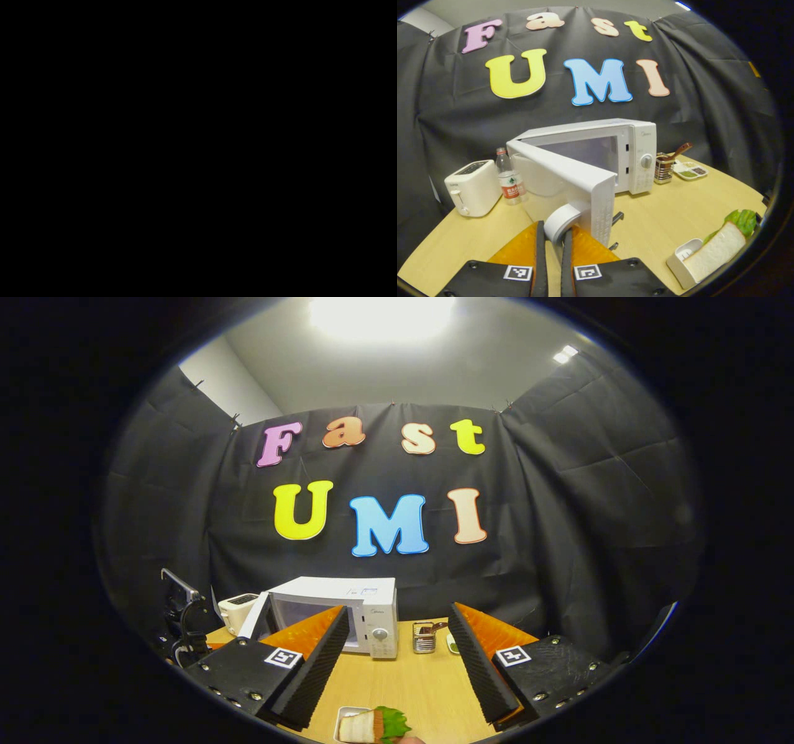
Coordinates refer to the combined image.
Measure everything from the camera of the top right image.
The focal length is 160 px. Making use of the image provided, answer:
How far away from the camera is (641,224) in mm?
367

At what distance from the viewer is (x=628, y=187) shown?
1.690 feet

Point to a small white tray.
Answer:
(680, 262)

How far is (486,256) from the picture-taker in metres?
0.210

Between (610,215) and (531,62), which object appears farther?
(531,62)

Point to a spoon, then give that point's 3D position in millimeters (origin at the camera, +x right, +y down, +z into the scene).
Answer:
[684,149], at (329, -2, 496)

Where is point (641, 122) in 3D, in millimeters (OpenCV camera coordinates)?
(147, -89, 467)

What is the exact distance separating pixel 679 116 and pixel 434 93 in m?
1.591

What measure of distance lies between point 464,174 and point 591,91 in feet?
2.469

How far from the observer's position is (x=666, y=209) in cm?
41.4

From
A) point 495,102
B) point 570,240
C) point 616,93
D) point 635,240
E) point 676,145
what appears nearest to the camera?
point 570,240

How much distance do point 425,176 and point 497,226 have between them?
24.64 inches

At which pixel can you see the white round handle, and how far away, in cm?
(562, 221), 12.1 cm

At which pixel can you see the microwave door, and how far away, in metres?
(576, 183), 0.130 metres

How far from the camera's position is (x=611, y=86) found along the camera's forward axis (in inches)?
32.42

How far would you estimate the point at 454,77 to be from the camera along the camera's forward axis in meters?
0.513

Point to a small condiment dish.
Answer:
[691,171]

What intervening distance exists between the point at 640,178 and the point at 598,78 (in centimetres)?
64.1

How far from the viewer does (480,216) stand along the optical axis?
37.1 centimetres

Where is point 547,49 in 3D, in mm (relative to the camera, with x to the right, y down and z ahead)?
(-220, -652, 688)

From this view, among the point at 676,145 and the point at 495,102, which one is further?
the point at 676,145

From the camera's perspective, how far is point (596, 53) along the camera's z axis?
774 millimetres
